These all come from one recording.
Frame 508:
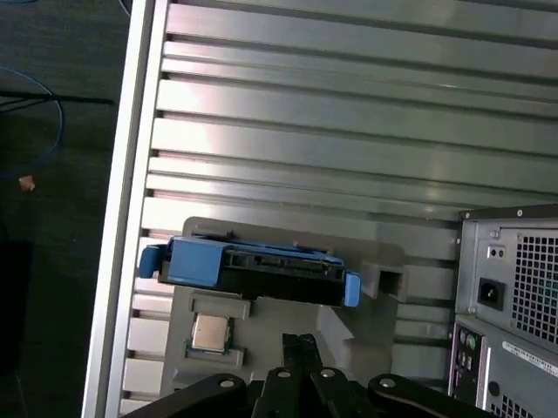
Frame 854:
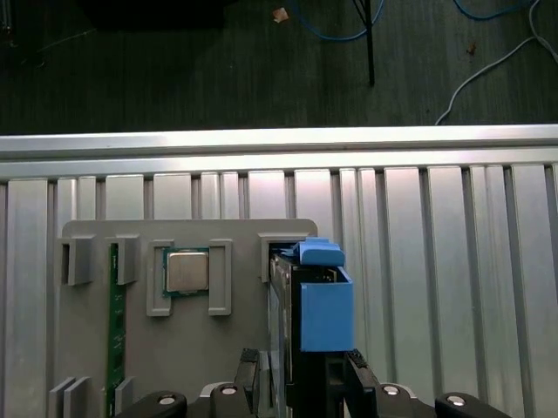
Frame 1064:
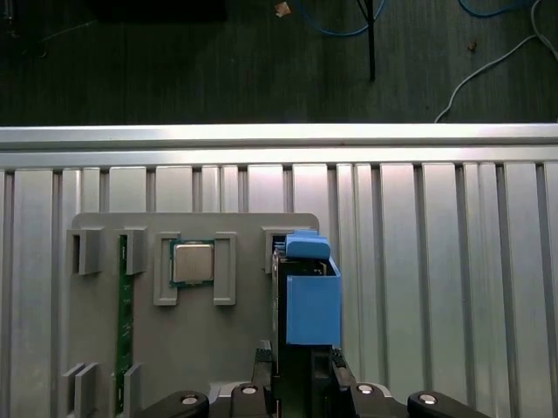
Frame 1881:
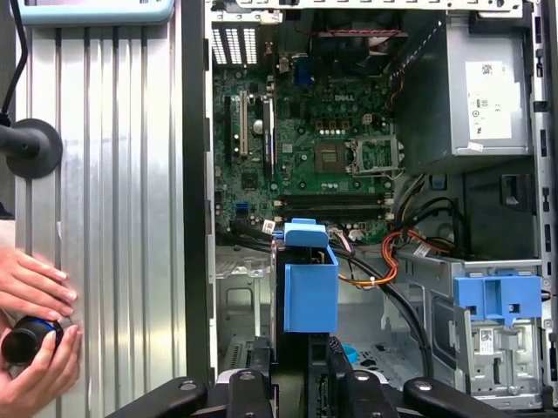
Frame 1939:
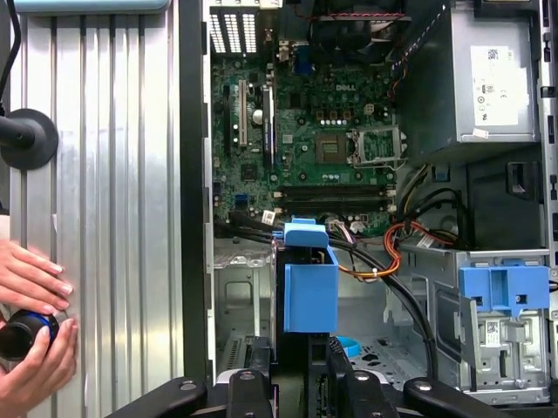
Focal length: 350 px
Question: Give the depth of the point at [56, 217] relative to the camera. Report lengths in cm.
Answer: Approximately 46.3 centimeters.

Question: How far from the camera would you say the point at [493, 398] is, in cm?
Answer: The camera is 31.3 centimeters from the point at [493, 398].

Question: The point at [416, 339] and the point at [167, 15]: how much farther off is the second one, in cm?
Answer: About 6.7 centimeters.

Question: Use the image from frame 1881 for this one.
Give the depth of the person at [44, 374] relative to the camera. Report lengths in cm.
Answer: The camera is 41.6 centimeters from the person at [44, 374].

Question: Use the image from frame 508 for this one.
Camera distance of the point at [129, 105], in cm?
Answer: That's 34.0 centimeters.

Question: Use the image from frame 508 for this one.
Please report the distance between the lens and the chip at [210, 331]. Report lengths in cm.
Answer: That's 31.9 centimeters.

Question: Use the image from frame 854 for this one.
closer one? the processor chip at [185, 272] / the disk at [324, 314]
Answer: That would be the disk.

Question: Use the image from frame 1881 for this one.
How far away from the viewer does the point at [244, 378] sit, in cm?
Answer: The point at [244, 378] sits about 10.9 centimeters away.

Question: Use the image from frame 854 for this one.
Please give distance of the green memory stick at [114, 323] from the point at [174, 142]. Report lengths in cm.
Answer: 14.9 centimeters

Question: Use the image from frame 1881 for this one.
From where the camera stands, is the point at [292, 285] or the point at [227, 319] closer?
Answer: The nearer one is the point at [292, 285].

